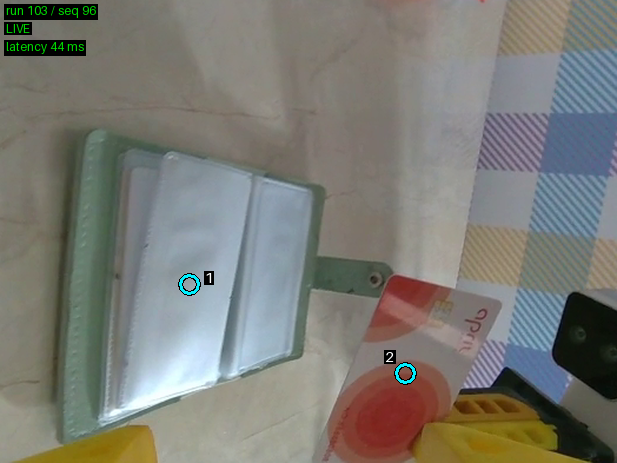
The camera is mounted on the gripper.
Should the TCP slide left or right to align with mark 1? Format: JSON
{"value": "left"}
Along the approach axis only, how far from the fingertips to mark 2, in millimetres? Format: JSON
{"value_mm": 78}
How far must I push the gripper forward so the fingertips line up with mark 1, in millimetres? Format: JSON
{"value_mm": 91}
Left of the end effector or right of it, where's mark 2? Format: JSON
{"value": "right"}
